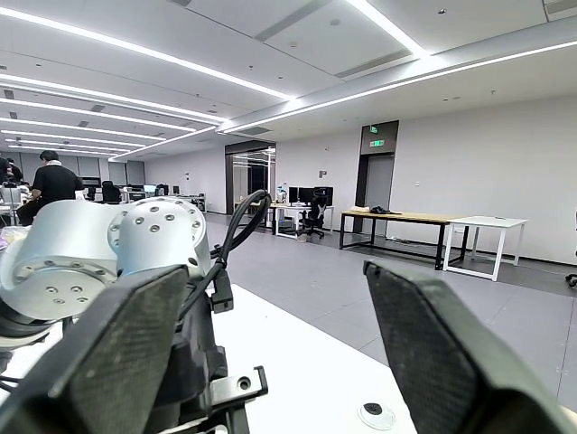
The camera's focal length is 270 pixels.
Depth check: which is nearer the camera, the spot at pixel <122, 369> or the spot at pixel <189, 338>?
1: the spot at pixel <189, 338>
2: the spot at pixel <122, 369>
2: the spot at pixel <122, 369>
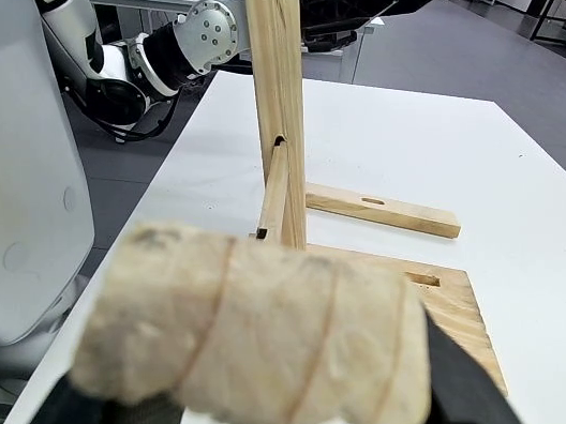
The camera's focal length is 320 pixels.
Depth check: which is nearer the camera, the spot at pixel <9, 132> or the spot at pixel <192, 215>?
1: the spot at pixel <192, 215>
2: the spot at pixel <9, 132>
2: the spot at pixel <9, 132>
